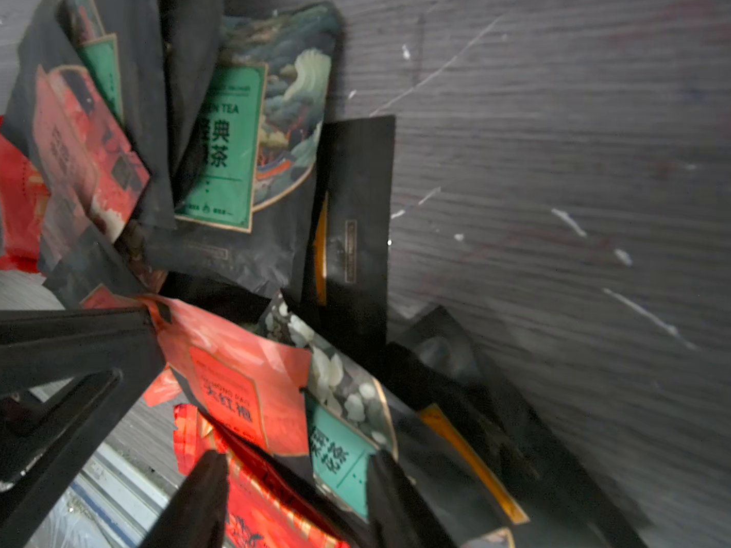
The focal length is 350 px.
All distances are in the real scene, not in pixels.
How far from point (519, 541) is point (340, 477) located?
0.05 meters

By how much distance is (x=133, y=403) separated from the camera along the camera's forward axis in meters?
0.11

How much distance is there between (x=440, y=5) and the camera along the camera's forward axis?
0.09 metres

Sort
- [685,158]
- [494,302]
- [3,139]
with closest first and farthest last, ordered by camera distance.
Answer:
[685,158] → [494,302] → [3,139]

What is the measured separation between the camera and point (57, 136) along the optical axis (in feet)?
0.37

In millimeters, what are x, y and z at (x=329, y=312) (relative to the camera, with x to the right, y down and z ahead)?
(-14, 13, 125)

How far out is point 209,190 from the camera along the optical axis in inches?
4.04

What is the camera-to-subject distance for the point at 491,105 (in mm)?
95

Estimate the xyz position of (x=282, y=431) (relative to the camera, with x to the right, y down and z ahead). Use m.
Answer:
(-0.028, 0.048, 0.111)

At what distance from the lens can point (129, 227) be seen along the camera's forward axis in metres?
0.11

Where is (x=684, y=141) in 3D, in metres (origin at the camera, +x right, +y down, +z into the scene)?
(0.065, -0.026, 0.085)

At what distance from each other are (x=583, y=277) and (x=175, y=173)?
117 millimetres

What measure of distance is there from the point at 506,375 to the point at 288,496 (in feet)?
0.31

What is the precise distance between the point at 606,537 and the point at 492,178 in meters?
0.09

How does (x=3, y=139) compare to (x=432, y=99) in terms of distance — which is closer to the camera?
(x=432, y=99)

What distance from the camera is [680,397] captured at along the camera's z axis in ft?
0.31

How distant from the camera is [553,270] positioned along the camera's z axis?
9.9cm

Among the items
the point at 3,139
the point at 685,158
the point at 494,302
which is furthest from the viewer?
the point at 3,139

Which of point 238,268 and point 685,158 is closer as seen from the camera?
point 685,158

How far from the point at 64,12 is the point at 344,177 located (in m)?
0.11

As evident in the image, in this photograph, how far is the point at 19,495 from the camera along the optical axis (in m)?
0.09

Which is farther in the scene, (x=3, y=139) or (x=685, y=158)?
(x=3, y=139)

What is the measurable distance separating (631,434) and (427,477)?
5.1 centimetres
